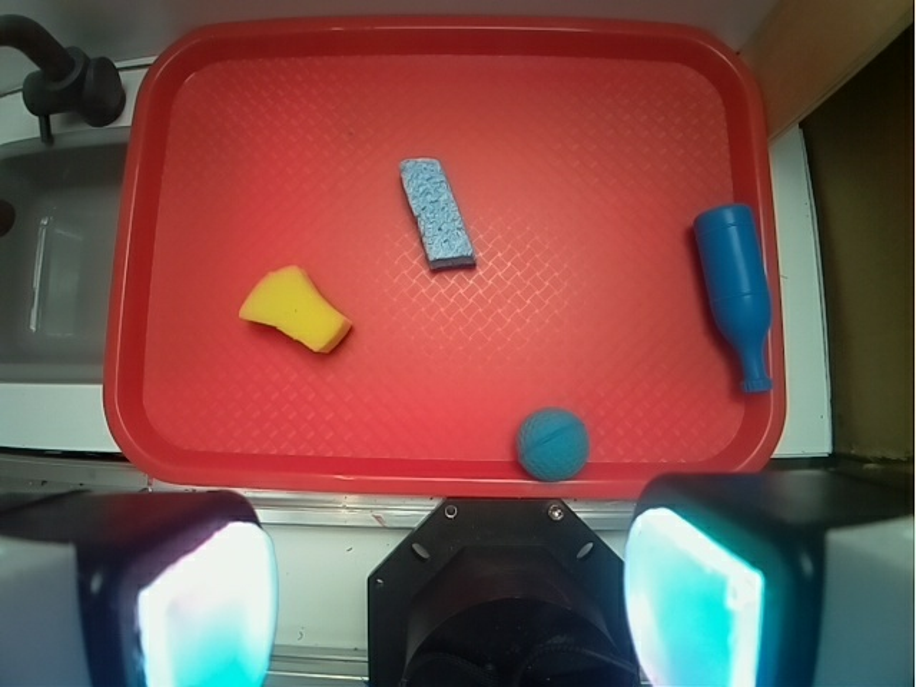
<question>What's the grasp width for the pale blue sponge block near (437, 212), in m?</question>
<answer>0.026</answer>
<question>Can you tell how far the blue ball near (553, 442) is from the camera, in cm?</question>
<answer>24.9</answer>
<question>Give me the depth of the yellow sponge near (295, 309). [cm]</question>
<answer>27.1</answer>
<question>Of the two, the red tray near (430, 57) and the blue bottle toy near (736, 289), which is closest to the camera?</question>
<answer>blue bottle toy</answer>
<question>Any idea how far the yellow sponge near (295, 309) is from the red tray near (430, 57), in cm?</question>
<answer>18.9</answer>
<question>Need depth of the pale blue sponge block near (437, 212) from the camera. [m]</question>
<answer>0.284</answer>
